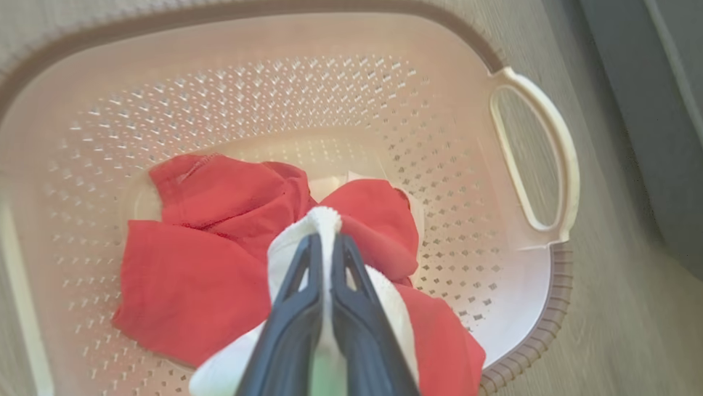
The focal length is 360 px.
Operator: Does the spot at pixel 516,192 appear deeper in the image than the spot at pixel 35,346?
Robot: Yes
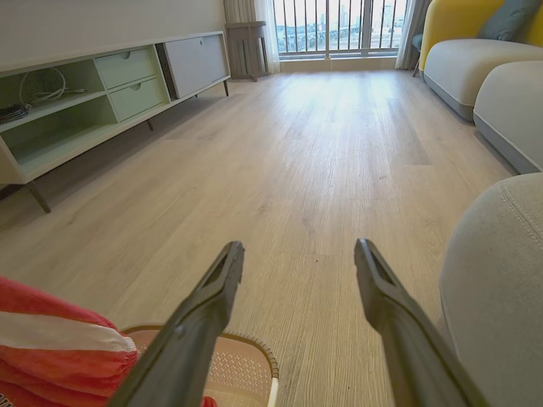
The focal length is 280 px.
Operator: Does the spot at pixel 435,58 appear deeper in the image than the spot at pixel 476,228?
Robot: Yes
